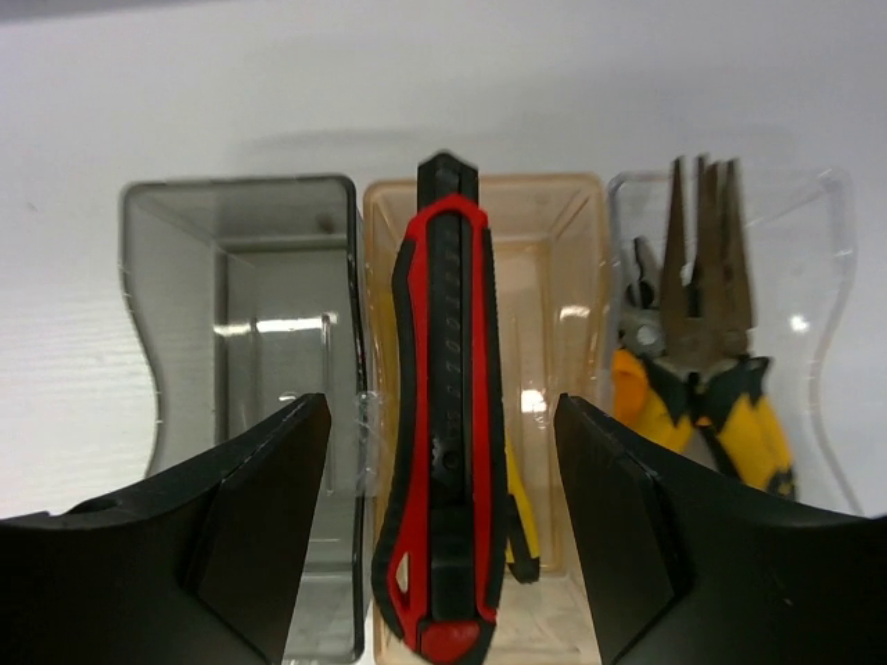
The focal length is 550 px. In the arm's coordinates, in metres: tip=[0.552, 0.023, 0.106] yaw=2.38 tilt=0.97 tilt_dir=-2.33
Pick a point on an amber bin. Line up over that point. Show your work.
Amber bin: pixel (549, 225)
Going straight down, the gripper lands at: (439, 405)
Gap right in the picture ≈ 0.044 m
Gap up in the picture ≈ 0.073 m
Picture right, in the arm's axes = (cos(yaw), sin(yaw)) = (cos(2.38), sin(2.38)) = (-0.724, 0.690)
Picture up, in the arm's axes = (-sin(yaw), cos(yaw)) = (-0.690, -0.724)
Move = gap right × picture right + gap up × picture up = 0.044 × (-0.724, 0.690) + 0.073 × (-0.690, -0.724) = (-0.082, -0.022) m
Goal = tip + move = (0.552, 0.023) + (-0.082, -0.022) = (0.470, 0.001) m
Distance to move = √((-0.082)² + (-0.022)²) = 0.085 m
Lined up to begin with (within 0.02 m)? 0.085 ≥ 0.02, so no
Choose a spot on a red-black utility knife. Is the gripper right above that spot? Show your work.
Red-black utility knife: pixel (445, 525)
Going straight down, the gripper lands at: (439, 405)
Gap right in the picture ≈ 0.001 m
Gap up in the picture ≈ -0.035 m
Picture right, in the arm's axes = (cos(yaw), sin(yaw)) = (cos(2.38), sin(2.38)) = (-0.724, 0.690)
Picture up, in the arm's axes = (-sin(yaw), cos(yaw)) = (-0.690, -0.724)
Move = gap right × picture right + gap up × picture up = 0.001 × (-0.724, 0.690) + (-0.035) × (-0.690, -0.724) = (0.023, 0.026) m
Goal = tip + move = (0.552, 0.023) + (0.023, 0.026) = (0.575, 0.049) m
Distance to move = √(0.023² + 0.026²) = 0.035 m
Lined up (within 0.02 m)? 0.035 ≥ 0.02, so no
